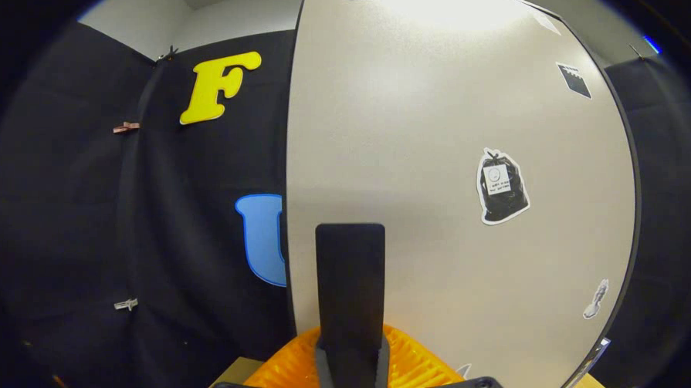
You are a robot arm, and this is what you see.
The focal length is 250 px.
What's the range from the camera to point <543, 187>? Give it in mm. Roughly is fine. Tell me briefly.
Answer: Estimated at 155 mm.
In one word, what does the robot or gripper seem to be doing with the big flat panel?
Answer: Opening
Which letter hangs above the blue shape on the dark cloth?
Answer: A yellow F
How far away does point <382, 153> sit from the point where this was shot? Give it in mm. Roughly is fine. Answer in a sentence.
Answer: It's 162 mm away.
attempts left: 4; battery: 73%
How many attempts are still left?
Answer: 4 attempts
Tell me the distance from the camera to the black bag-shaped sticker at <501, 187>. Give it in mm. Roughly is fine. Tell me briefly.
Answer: Close to 157 mm.
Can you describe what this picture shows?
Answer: A wide-angle wrist view shows a black and orange gripper in front of a large pale panel with a few stickers, with black cloth behind it carrying a yellow letter F and a partly hidden blue shape.
